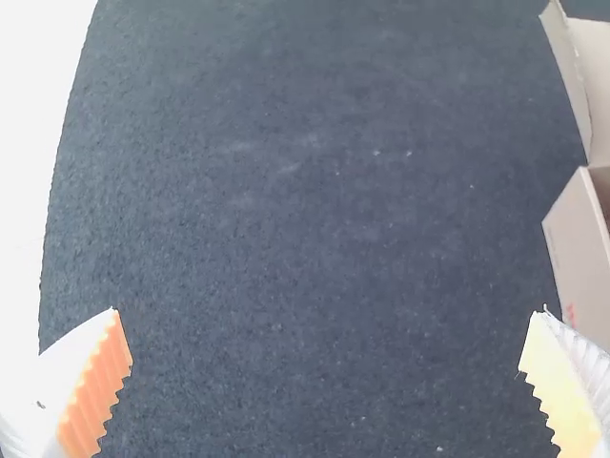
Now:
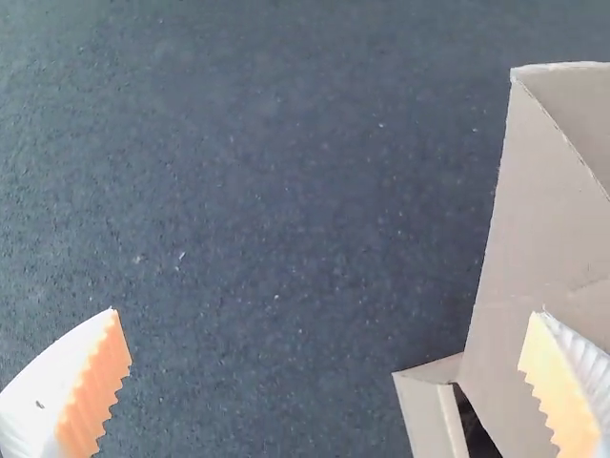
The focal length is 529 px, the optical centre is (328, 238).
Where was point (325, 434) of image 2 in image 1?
[500, 278]
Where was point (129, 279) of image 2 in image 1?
[367, 162]
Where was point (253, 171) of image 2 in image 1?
[453, 111]
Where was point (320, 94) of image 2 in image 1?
[492, 76]
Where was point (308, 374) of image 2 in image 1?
[490, 235]
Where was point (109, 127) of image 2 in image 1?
[350, 73]
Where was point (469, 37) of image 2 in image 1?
hidden
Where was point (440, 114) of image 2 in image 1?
[565, 98]
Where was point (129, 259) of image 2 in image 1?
[367, 150]
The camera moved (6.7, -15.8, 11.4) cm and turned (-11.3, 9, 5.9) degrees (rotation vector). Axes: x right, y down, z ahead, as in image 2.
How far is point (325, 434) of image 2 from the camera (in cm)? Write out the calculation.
Same point in image 1: (500, 278)
Lens distortion: too large to triangulate
Estimated depth: about 26.2 cm
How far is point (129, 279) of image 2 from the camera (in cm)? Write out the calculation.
Same point in image 1: (367, 162)
Lens distortion: too large to triangulate
Estimated depth: about 26.9 cm
